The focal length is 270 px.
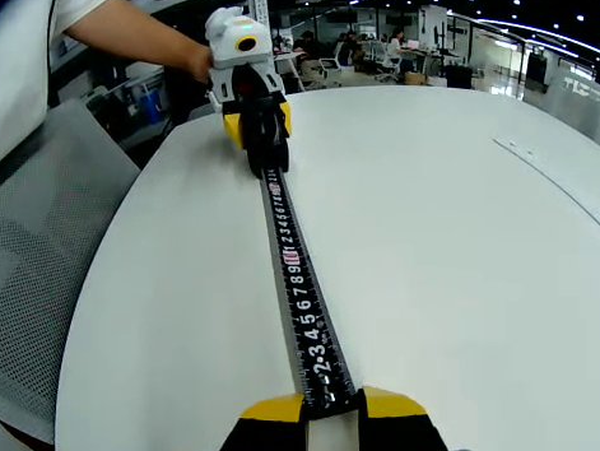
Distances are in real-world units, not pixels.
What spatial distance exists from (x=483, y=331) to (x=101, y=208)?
0.45m

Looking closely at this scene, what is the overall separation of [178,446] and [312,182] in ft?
0.82

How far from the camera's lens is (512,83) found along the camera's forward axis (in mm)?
3540

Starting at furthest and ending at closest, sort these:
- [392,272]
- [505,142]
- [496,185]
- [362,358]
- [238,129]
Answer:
1. [505,142]
2. [238,129]
3. [496,185]
4. [392,272]
5. [362,358]

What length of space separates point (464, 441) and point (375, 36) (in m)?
5.80

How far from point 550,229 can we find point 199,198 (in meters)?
0.37

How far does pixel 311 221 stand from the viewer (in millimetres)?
225

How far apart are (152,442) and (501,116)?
76.4 cm

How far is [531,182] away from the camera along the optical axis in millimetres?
243

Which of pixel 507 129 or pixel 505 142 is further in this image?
pixel 507 129

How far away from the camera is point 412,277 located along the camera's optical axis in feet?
0.55

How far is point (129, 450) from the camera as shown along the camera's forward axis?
0.09 meters

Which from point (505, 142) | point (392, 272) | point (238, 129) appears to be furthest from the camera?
point (505, 142)

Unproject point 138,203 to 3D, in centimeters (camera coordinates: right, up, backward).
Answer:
(-21.7, 3.7, -31.6)

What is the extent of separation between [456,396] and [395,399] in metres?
0.05

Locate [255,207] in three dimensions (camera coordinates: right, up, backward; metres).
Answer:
(-0.042, 0.018, -0.254)

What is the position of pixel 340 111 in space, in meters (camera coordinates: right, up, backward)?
(0.071, 0.217, -0.475)

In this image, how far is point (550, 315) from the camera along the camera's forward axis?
0.12 metres

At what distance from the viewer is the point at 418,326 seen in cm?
13.8

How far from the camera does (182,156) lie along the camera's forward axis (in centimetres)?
41.7

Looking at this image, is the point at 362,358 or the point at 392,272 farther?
the point at 392,272

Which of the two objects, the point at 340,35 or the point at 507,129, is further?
the point at 340,35

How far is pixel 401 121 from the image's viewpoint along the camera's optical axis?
1.339 ft
